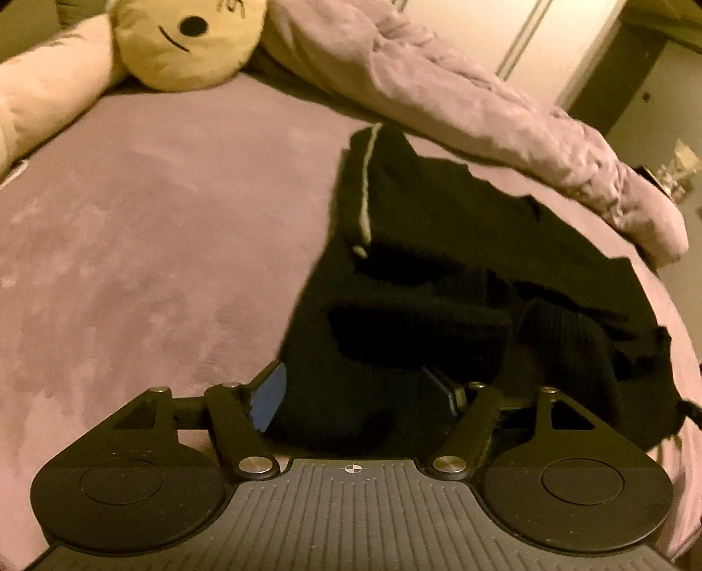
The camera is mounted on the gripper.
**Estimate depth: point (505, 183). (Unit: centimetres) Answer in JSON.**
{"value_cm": 51.7}

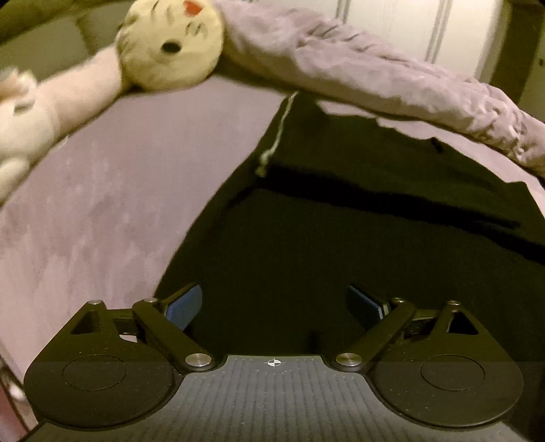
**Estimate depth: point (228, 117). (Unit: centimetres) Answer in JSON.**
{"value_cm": 41.2}

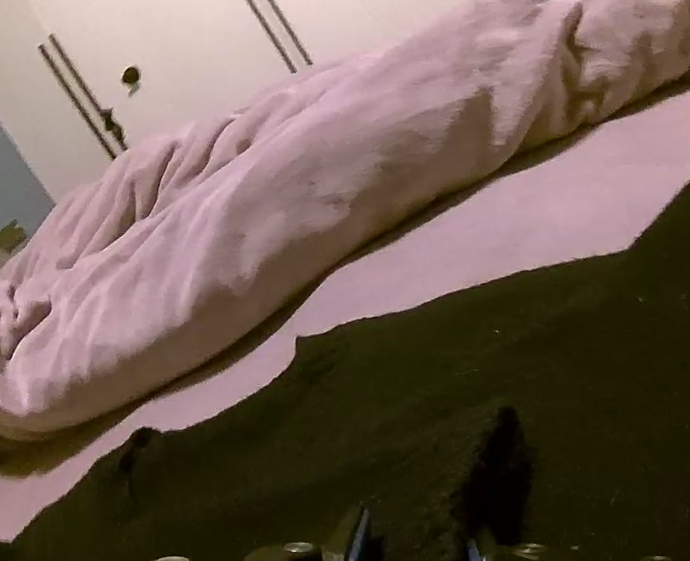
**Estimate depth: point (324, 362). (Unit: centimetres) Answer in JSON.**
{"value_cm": 30.1}

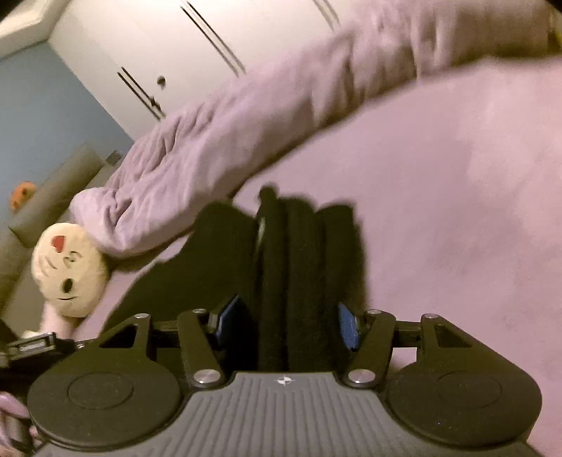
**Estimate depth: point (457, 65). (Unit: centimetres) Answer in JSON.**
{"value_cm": 28.4}

